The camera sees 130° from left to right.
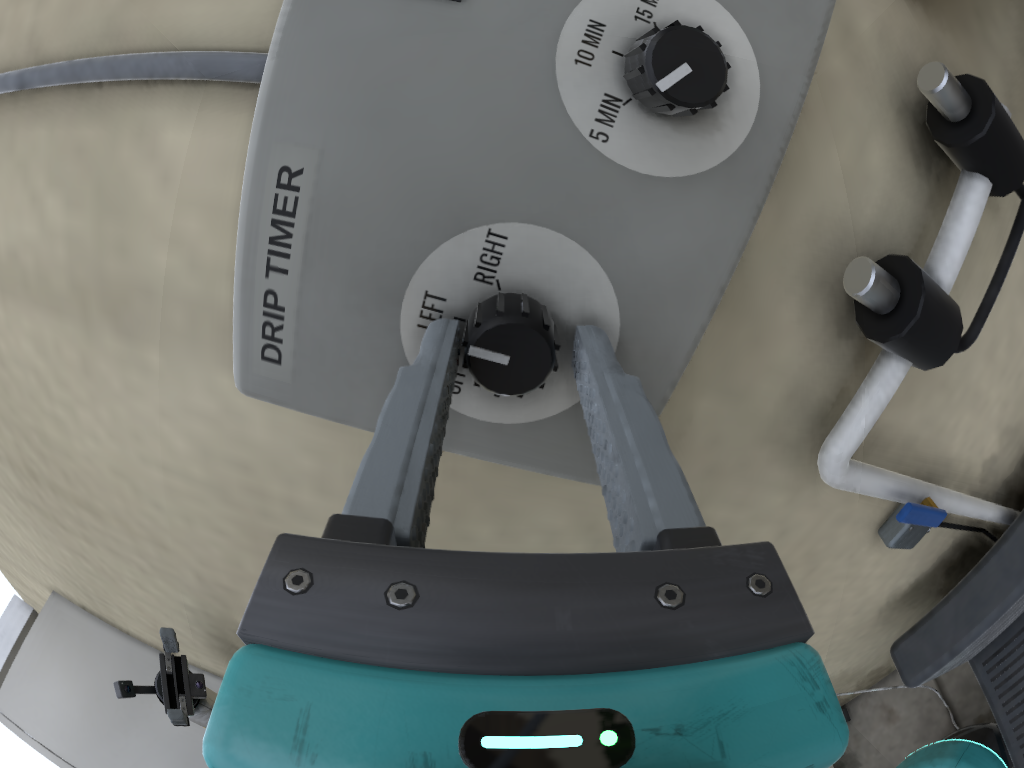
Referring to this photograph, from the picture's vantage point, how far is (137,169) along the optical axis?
0.602ft

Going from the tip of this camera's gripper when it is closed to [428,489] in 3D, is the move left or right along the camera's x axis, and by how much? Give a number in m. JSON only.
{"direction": "left", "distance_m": 0.020}

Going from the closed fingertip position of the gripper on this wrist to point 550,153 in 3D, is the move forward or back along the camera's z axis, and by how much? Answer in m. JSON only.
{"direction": "back", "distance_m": 0.031}

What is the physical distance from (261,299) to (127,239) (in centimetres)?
16.5

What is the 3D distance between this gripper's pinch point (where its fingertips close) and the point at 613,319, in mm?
38

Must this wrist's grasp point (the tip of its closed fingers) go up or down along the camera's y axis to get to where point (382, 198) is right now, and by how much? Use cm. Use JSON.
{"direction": "up", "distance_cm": 4.9}

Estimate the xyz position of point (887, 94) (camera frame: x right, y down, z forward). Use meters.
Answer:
(0.227, -0.175, 0.163)

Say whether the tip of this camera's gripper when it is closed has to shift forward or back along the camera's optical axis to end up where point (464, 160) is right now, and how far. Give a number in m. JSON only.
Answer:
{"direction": "back", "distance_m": 0.030}

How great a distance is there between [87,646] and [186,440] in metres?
0.743

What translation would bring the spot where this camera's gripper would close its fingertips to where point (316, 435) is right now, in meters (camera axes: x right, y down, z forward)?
(-0.134, 0.050, 0.117)

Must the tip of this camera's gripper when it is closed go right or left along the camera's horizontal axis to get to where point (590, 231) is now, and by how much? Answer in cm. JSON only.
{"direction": "right", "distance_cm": 2.6}

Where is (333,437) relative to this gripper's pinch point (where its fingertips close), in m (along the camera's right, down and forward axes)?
(-0.122, 0.052, 0.117)

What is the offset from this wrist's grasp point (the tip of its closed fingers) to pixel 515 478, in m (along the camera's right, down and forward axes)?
(0.001, 0.080, 0.136)

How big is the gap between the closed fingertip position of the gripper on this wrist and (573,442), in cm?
5.9

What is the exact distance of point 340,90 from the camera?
0.123m

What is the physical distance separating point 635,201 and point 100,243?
329 millimetres

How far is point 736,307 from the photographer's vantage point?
240mm

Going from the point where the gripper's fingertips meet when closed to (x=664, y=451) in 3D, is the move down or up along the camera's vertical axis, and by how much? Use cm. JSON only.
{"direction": "down", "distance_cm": 3.1}

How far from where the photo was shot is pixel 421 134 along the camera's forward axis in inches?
5.22

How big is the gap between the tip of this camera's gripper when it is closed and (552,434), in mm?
50
